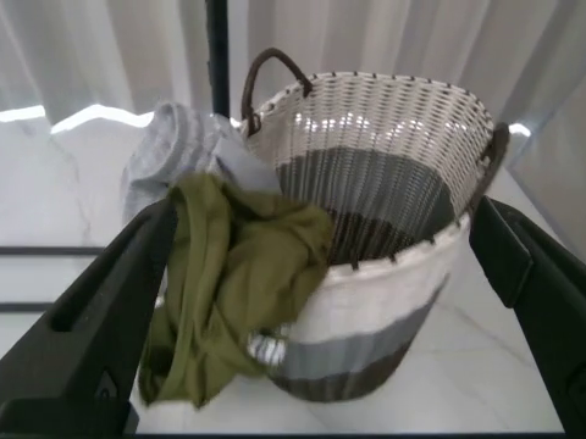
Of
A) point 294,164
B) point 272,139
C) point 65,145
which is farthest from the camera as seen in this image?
point 65,145

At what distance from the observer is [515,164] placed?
4.135 ft

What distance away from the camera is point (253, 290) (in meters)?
0.316

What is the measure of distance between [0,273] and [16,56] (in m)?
0.666

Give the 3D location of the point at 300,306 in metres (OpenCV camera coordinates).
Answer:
(0.007, 0.074, 0.334)

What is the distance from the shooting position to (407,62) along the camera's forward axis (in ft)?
3.860

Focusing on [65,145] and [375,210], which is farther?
[65,145]

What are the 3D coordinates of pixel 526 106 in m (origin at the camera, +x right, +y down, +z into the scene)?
(0.794, -0.384, 1.319)

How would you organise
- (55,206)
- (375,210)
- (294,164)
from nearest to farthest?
1. (294,164)
2. (375,210)
3. (55,206)

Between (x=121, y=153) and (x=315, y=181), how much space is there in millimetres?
682

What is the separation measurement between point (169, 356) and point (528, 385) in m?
0.747

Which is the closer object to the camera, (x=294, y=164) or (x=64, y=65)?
(x=294, y=164)

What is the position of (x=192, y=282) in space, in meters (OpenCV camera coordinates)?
(-0.080, 0.050, 0.315)

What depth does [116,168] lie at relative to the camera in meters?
1.108

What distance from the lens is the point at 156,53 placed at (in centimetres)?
113.6

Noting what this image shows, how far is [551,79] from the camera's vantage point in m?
1.232

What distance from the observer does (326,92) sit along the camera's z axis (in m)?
0.643

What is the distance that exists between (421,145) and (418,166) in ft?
0.138

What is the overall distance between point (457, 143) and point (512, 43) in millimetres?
718

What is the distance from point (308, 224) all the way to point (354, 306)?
3.94 inches

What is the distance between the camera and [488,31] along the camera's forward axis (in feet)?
3.673

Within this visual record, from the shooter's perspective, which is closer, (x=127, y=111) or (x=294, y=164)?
(x=294, y=164)

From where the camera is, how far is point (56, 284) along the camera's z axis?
0.847 metres
